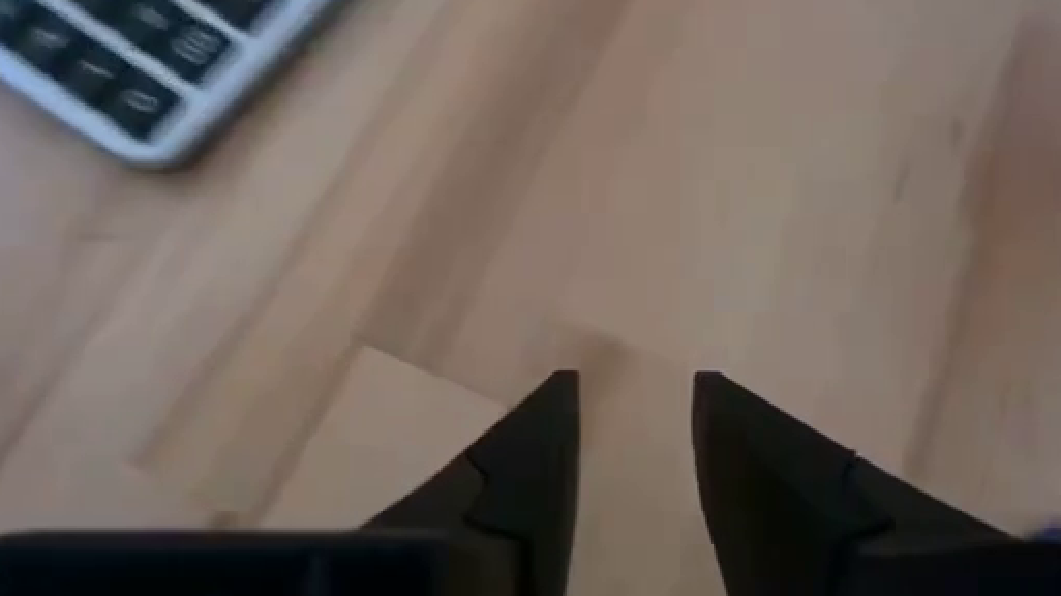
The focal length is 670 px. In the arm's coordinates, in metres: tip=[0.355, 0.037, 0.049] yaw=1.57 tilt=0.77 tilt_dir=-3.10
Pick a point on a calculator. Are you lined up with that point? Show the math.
Calculator: pixel (133, 15)
Where the gripper would land if lowered vertically: (640, 469)
Offset right in the image ≈ -0.143 m
Offset up in the image ≈ 0.126 m
Image right, in the arm's axes = (cos(yaw), sin(yaw)) = (cos(1.57), sin(1.57)) = (0.001, 1.000)
Image up, in the arm's axes = (-sin(yaw), cos(yaw)) = (-1.000, 0.001)
Move = offset right × image right + offset up × image up = -0.143 × (0.001, 1.000) + 0.126 × (-1.000, 0.001) = (-0.126, -0.143) m
Goal = tip + move = (0.355, 0.037) + (-0.126, -0.143) = (0.229, -0.106) m
Length of the move = √((-0.126)² + (-0.143)²) = 0.191 m
Lined up (within 0.02 m)? 0.191 ≥ 0.02, so no
